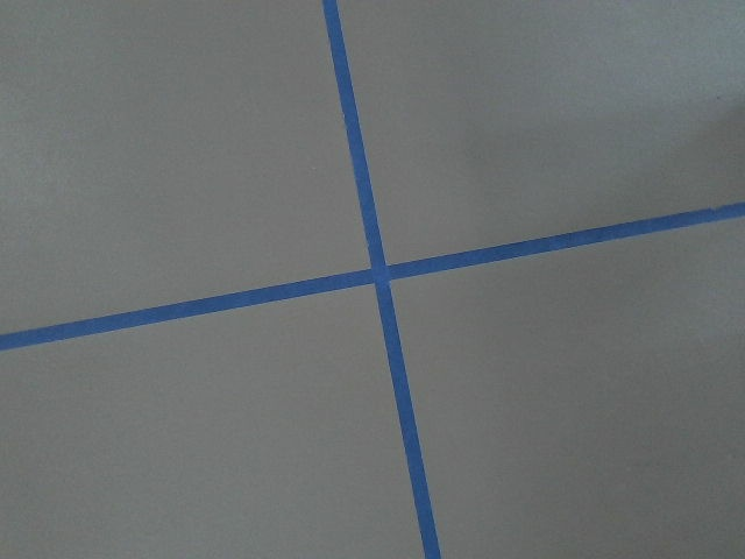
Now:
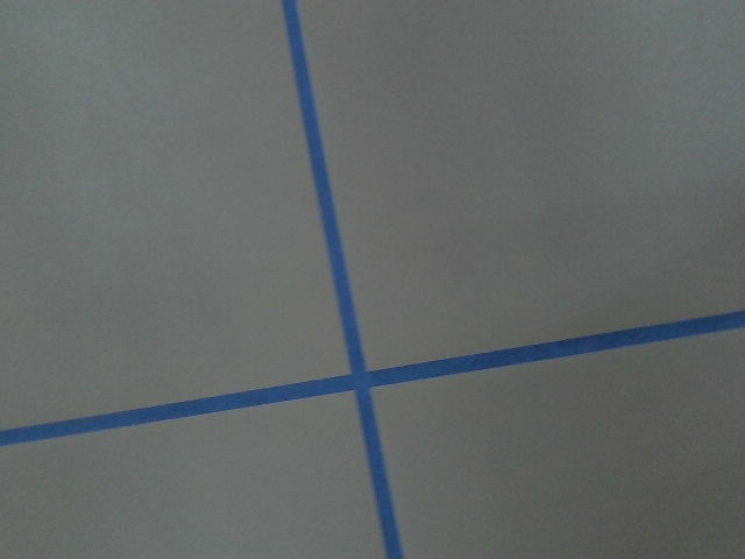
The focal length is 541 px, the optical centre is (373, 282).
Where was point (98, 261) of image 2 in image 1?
[33, 199]
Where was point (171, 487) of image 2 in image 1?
[116, 432]
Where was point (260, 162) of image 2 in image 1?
[212, 104]
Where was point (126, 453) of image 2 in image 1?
[64, 400]
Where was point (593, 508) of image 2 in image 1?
[531, 428]
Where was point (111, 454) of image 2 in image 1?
[47, 402]
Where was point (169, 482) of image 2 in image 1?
[113, 428]
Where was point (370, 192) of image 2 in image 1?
[324, 138]
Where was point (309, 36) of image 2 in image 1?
out of view
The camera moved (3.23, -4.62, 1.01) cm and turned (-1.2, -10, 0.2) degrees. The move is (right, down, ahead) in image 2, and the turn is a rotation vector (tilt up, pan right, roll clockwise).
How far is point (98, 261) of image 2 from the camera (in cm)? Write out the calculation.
Match in image 1: (33, 199)
Lens distortion: small
Without the rotation = (33, 199) rotated by (1.2, 10, -0.2) degrees = (152, 196)
Disparity in y = 196 - 261 = -65 px
Pixels from centre = 196 - 282 = -86 px
Depth = (focal length · move down - pixels from centre · move ahead) / disparity = (541 · (-4.62) - (-86) · 1.01) / (-65) = (-2499.42 - (-86.86)) / (-65) = -2412.56 / (-65) = 37.1 cm
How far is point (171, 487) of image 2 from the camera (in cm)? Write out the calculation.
Match in image 1: (116, 432)
Lens distortion: small
Without the rotation = (116, 432) rotated by (1.2, 10, -0.2) degrees = (225, 412)
Disparity in y = 412 - 487 = -75 px
Pixels from centre = 412 - 282 = 130 px
Depth = (focal length · move down - pixels from centre · move ahead) / disparity = (541 · (-4.62) - 130 · 1.01) / (-75) = (-2499.42 - 131.3) / (-75) = -2630.72 / (-75) = 35.1 cm
